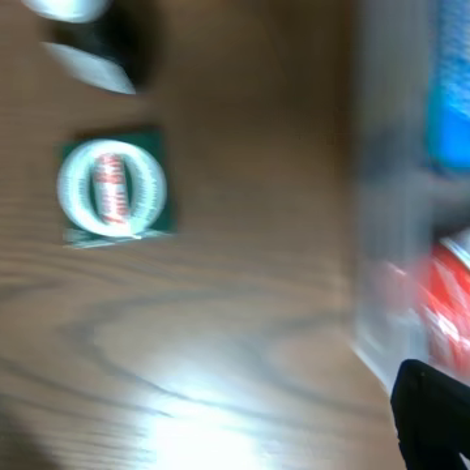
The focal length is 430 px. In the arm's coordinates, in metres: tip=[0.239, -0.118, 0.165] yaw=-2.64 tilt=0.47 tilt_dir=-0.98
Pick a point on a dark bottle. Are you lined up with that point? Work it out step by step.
Dark bottle: at (94, 43)
Going straight down, the gripper lands at: (190, 290)
Offset right in the picture ~ -0.045 m
Offset up in the picture ~ 0.126 m
Picture right, in the arm's axes = (cos(yaw), sin(yaw)) = (cos(-2.64), sin(-2.64)) = (-0.877, -0.481)
Picture up, in the arm's axes = (-sin(yaw), cos(yaw)) = (0.481, -0.877)
Move = offset right * picture right + offset up * picture up = -0.045 * (-0.877, -0.481) + 0.126 * (0.481, -0.877) = (0.100, -0.089) m
New position = tip + move = (0.239, -0.118) + (0.100, -0.089) = (0.339, -0.207) m
Length of the move = sqrt(0.100**2 + (-0.089)**2) = 0.134 m
Lined up (within 0.02 m)? 0.134 >= 0.02, so no
